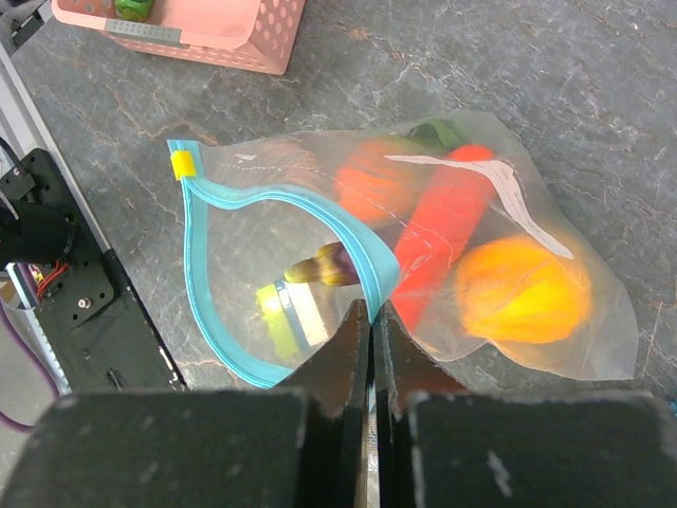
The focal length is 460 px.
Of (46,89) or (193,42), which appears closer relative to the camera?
(193,42)

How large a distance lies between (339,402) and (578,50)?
15.83 inches

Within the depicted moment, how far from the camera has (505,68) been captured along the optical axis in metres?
0.381

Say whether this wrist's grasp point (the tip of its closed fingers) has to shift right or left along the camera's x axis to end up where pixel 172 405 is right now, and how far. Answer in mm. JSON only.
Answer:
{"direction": "left", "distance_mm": 24}

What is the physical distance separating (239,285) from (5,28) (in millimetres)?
449

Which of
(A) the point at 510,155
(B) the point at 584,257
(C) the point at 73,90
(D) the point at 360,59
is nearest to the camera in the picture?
(B) the point at 584,257

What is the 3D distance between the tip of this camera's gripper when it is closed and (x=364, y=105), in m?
0.312

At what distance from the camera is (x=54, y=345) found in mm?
512

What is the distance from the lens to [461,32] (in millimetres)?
395

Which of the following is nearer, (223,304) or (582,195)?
(582,195)

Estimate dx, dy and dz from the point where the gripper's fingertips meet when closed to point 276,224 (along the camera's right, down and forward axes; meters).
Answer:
(-0.069, -0.045, 0.292)

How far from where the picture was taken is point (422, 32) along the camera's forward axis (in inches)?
16.02

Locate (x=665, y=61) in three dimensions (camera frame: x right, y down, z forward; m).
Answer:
(0.261, -0.153, 0.340)

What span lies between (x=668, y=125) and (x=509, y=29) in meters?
0.152

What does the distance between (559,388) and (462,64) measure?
286 millimetres

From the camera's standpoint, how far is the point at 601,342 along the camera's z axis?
1.089 feet

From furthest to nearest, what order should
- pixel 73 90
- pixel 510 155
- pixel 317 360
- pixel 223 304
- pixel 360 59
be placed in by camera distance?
pixel 73 90 → pixel 223 304 → pixel 360 59 → pixel 510 155 → pixel 317 360

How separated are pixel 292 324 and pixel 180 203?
184mm

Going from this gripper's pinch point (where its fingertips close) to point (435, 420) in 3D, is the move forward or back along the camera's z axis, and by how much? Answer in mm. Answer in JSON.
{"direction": "back", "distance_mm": 117}

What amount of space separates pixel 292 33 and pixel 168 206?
211 millimetres

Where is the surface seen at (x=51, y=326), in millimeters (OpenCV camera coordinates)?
(-306, 78, 514)

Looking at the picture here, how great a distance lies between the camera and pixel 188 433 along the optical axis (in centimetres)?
3.3

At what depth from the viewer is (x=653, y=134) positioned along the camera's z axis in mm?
340

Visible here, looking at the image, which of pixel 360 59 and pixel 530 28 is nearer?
pixel 530 28

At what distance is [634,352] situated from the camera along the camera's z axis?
33.4 centimetres

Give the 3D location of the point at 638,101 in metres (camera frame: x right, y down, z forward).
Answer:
(0.240, -0.123, 0.345)

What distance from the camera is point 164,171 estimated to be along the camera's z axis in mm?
486
